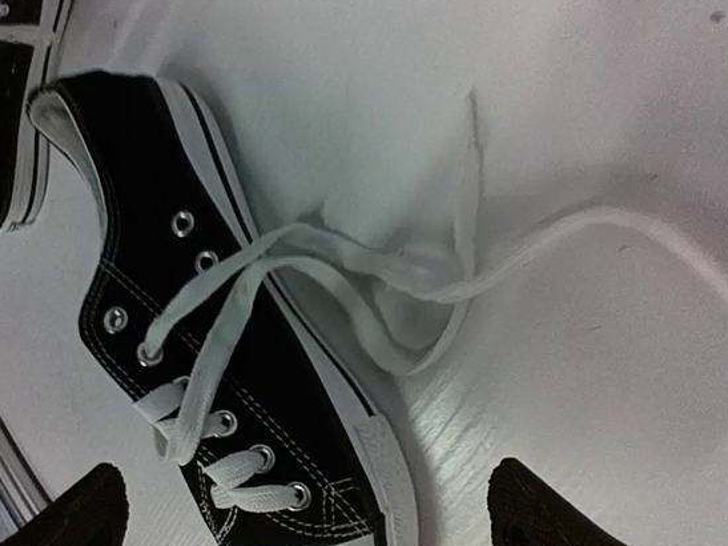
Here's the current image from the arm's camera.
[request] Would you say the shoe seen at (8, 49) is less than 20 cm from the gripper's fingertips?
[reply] No
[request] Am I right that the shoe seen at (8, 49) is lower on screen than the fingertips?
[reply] No
